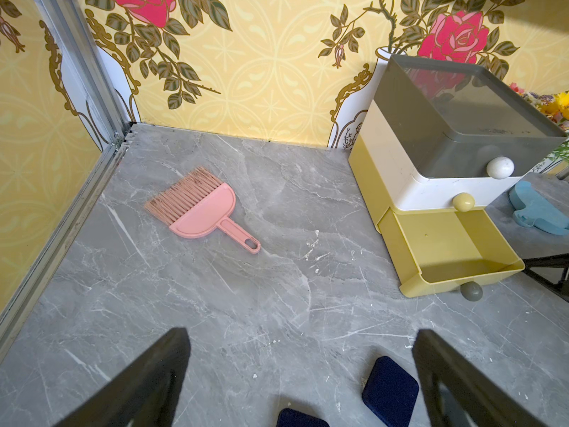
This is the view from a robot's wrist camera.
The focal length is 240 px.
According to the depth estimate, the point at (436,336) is 9 centimetres from the camera.
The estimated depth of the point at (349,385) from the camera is 31 centimetres.
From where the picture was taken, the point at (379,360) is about 31 centimetres away.
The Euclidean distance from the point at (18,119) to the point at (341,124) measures 54 centimetres.
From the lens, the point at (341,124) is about 55 centimetres away.
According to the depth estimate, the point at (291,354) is 32 centimetres from the camera.
